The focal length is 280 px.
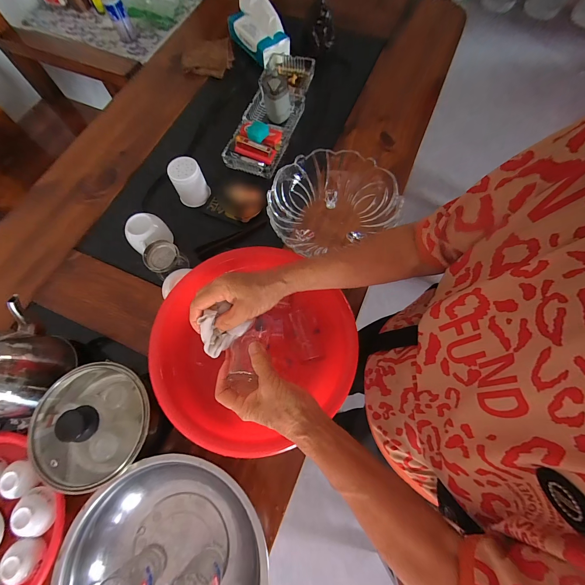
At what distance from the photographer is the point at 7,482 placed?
1.383 ft

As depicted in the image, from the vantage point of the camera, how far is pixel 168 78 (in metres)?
0.765

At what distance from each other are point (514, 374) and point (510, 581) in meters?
0.142

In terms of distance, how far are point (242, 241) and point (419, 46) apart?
76.3 centimetres

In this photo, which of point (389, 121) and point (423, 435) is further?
point (389, 121)

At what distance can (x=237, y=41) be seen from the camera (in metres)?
0.750

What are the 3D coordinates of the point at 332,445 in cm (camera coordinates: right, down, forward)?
(4.1, 15.8, 29.4)

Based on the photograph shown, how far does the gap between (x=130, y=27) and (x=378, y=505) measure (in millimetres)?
1534

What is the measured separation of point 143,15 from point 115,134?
2.568 ft

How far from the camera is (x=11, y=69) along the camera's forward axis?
3.538 ft

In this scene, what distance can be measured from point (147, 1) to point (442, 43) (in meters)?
1.064

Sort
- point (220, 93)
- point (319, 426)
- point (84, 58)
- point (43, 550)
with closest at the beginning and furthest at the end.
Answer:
point (319, 426)
point (43, 550)
point (220, 93)
point (84, 58)

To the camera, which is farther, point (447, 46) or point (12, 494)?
point (447, 46)

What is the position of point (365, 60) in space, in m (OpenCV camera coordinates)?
(0.195, -0.618, 0.758)

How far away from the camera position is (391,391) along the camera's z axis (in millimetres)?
380

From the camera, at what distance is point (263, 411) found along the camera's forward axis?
0.306 meters

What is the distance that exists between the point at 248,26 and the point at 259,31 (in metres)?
0.032

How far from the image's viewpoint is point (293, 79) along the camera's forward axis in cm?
72.6

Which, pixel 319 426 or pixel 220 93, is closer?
pixel 319 426

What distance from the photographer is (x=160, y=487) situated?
1.394ft

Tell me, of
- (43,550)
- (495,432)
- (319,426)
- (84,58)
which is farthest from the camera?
(84,58)

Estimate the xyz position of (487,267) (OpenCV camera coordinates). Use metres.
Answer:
(0.187, -0.024, 0.272)

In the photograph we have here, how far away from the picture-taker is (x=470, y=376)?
0.878 ft
